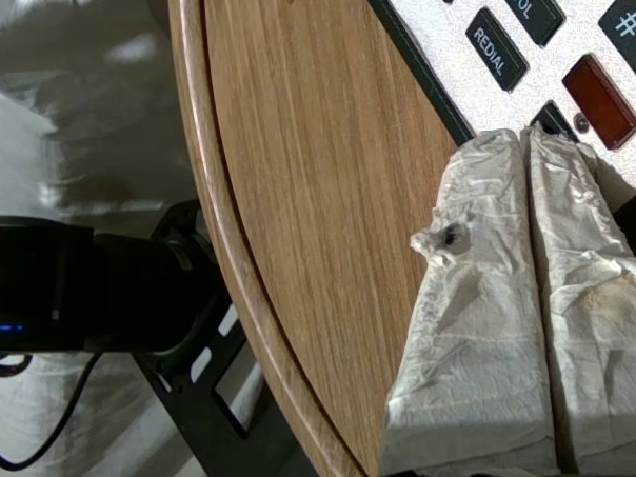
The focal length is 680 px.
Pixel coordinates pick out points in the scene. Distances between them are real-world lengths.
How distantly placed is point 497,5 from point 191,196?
563 millimetres

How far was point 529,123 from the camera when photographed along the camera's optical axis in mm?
121

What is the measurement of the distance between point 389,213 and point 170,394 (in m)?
0.43

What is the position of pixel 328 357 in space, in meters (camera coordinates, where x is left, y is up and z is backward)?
(-0.005, -0.046, -0.270)

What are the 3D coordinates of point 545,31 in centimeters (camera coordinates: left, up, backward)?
(-3.9, 3.6, -11.0)

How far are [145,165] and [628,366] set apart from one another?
0.59 m

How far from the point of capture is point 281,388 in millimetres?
289

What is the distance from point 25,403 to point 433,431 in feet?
2.60

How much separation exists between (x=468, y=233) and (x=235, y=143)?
21.5 cm

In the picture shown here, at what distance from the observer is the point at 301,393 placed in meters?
0.28

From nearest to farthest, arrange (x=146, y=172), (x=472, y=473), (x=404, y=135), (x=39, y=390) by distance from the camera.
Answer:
(x=472, y=473) → (x=404, y=135) → (x=146, y=172) → (x=39, y=390)

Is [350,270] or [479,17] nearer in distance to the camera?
[479,17]

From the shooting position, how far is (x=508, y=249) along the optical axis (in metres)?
0.09

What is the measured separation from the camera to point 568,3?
105mm

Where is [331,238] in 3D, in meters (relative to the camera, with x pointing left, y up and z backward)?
(-0.006, 0.000, -0.253)

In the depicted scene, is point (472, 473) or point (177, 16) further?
point (177, 16)

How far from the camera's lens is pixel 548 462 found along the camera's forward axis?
6.9cm

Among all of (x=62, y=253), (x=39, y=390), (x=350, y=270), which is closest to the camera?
(x=350, y=270)

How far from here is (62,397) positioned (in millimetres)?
777

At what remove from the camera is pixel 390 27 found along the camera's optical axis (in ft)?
0.49

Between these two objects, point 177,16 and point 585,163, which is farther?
point 177,16

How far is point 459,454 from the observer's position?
0.237 ft

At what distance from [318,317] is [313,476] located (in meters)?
0.25
